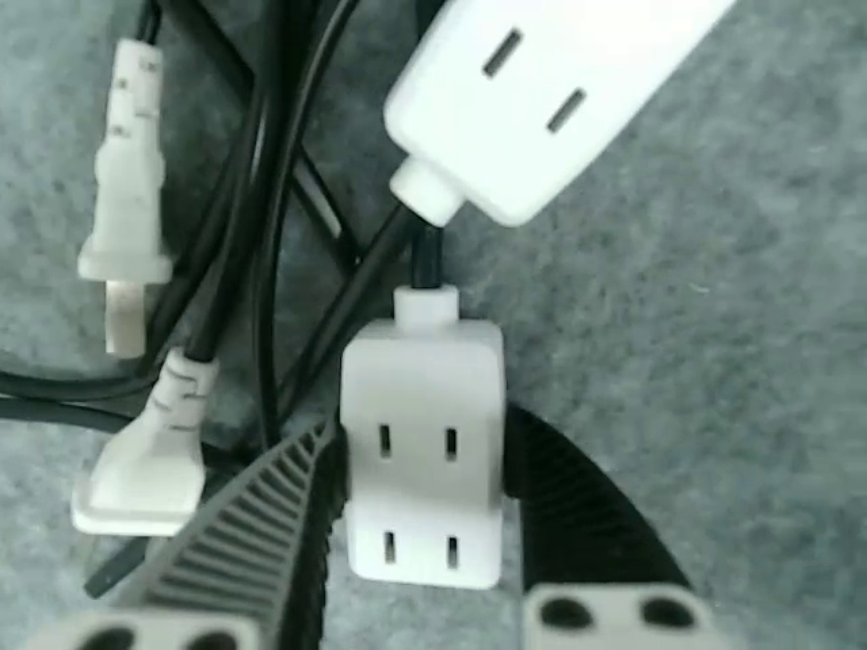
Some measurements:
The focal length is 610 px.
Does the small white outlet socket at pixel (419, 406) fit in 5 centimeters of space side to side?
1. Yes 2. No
1
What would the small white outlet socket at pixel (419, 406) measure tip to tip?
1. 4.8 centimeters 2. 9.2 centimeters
1
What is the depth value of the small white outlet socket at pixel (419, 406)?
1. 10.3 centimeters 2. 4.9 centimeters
1
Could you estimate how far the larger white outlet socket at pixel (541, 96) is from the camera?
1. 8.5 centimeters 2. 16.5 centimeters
1
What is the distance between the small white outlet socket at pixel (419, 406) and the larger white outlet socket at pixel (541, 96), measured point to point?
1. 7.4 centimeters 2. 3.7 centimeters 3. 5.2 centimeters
3
